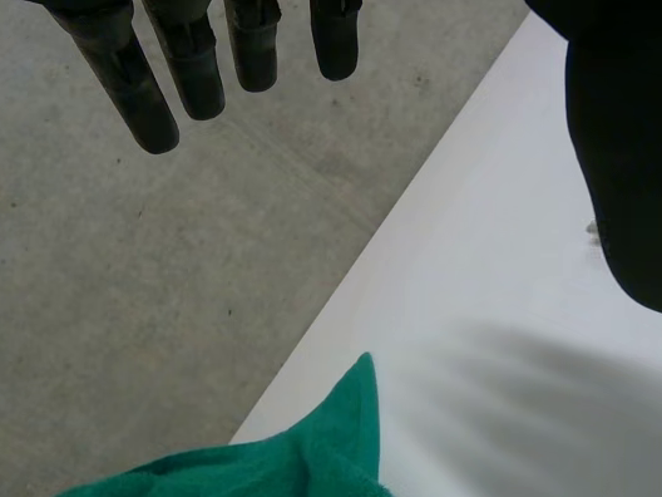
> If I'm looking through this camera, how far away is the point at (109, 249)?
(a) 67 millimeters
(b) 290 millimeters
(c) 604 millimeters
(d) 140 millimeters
c
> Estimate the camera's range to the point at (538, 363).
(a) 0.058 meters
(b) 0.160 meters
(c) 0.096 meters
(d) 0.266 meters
d
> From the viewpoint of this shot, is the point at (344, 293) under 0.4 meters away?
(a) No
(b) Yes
a
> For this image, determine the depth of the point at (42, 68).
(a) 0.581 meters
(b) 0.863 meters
a
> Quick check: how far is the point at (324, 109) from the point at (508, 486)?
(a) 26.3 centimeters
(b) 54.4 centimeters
b
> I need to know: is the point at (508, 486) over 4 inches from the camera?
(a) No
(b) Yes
b
